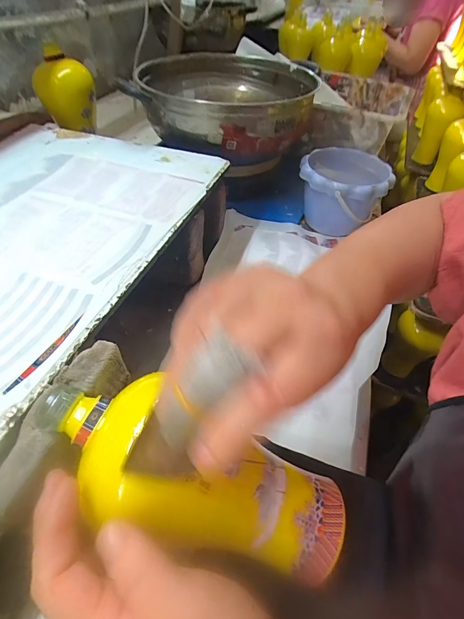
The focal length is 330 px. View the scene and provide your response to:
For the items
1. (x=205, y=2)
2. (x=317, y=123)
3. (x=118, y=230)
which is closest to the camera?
(x=118, y=230)

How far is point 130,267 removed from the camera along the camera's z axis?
13.49 inches

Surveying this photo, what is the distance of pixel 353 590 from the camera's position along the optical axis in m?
0.27

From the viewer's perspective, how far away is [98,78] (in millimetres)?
1005

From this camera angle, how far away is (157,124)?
0.56 metres

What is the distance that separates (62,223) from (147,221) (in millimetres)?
101

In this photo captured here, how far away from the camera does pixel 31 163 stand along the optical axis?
0.49 meters

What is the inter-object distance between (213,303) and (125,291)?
189 mm

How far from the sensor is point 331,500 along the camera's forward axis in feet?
0.72

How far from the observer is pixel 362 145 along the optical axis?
757 mm

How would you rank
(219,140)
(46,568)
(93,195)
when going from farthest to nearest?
(219,140)
(93,195)
(46,568)

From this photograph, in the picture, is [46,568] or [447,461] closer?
[46,568]

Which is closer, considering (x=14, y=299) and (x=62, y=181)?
(x=14, y=299)

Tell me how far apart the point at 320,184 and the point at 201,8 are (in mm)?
746

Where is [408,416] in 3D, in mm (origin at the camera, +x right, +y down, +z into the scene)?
(417, 252, 777)

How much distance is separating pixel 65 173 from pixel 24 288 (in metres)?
0.23

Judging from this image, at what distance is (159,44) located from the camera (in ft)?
3.45

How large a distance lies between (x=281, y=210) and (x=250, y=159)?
13.1 cm

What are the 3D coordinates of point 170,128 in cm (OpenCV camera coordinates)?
(-10.3, -30.2, 54.9)

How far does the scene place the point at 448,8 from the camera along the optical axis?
1.70m

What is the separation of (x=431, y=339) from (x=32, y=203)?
0.72m

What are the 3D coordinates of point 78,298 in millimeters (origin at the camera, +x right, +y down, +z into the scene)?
(-146, -10, 313)
